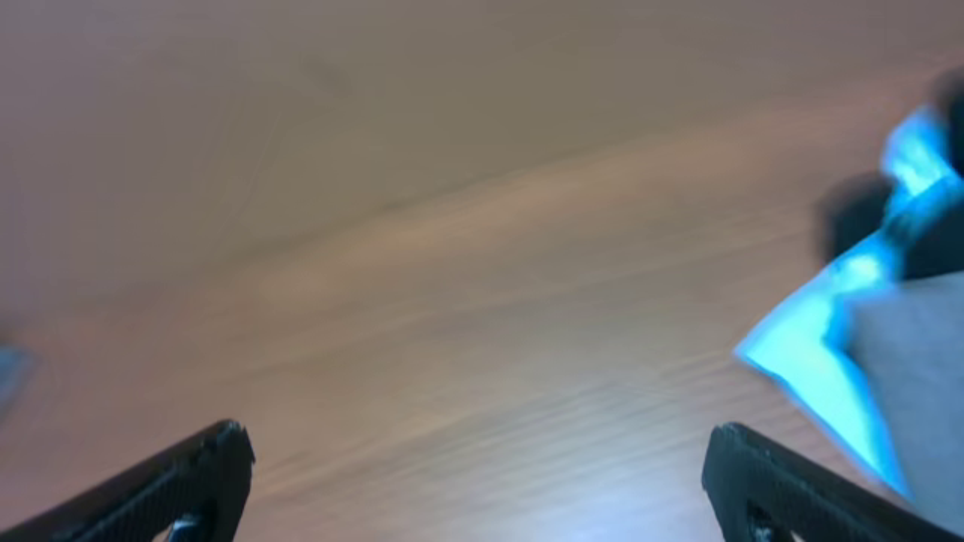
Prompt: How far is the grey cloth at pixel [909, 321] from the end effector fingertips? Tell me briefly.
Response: Something like 14 inches.

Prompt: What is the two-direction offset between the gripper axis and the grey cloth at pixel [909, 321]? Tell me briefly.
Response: You'd move 11 inches to the right and 4 inches down.

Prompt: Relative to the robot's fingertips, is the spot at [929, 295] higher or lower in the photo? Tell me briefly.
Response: The spot at [929, 295] is higher in the photo.

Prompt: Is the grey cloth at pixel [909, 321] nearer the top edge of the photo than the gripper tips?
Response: Yes.

